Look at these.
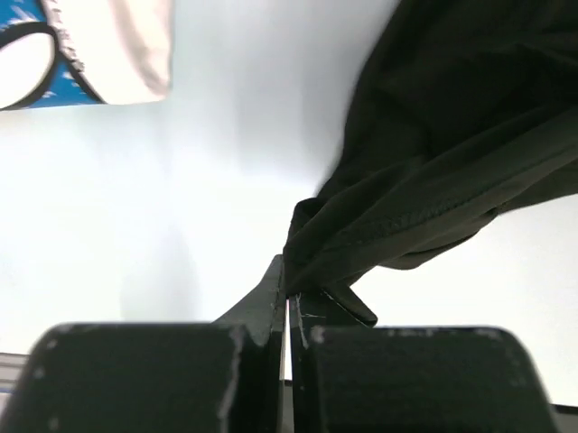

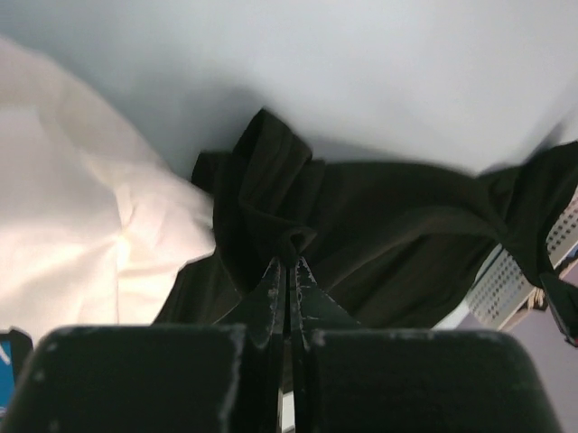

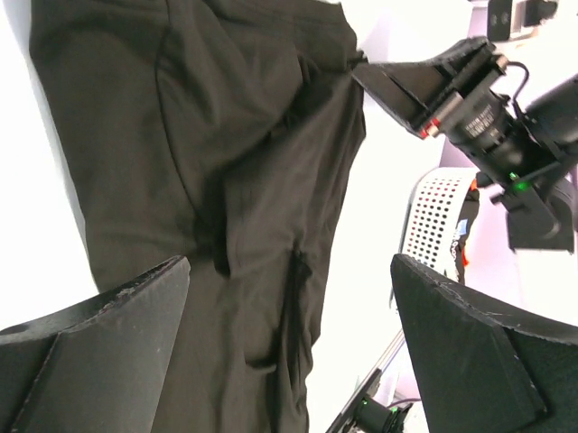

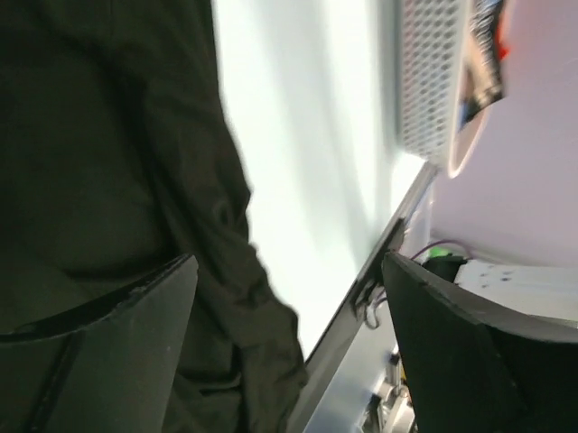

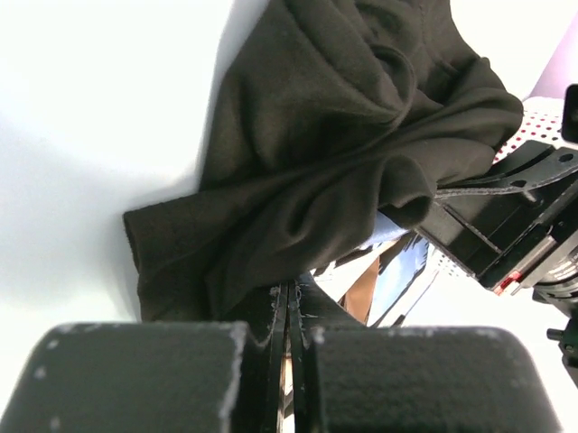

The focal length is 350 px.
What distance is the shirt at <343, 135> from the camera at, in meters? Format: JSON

{"value_m": 0.121}

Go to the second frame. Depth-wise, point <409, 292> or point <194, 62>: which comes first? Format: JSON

{"value": "point <194, 62>"}

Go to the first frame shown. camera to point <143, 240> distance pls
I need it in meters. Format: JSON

{"value_m": 0.315}

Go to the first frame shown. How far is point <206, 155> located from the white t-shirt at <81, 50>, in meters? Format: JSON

{"value_m": 0.102}

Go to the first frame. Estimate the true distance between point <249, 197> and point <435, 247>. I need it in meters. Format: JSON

{"value_m": 0.154}

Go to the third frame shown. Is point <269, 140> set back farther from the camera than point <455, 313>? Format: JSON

{"value": true}

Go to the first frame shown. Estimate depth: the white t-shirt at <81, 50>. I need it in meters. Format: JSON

{"value_m": 0.219}

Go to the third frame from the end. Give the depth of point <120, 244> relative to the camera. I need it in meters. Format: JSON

{"value_m": 0.191}

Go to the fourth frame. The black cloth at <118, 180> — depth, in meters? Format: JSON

{"value_m": 0.182}

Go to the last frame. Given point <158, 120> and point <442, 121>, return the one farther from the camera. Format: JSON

{"value": "point <442, 121>"}

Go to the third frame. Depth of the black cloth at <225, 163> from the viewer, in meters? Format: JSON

{"value_m": 0.225}

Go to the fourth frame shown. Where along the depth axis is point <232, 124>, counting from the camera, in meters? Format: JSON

{"value_m": 0.250}

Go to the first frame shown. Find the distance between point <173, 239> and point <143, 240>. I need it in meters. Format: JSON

{"value_m": 0.029}

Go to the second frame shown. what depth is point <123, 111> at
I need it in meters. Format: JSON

{"value_m": 0.145}

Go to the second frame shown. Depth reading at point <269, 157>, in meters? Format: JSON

{"value_m": 0.185}

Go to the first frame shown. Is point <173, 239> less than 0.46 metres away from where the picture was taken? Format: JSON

{"value": true}

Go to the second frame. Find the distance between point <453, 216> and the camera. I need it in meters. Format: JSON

{"value_m": 0.349}

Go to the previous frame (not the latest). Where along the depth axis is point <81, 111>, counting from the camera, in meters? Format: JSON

{"value_m": 0.160}

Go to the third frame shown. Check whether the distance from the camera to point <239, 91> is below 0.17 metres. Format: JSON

{"value": false}

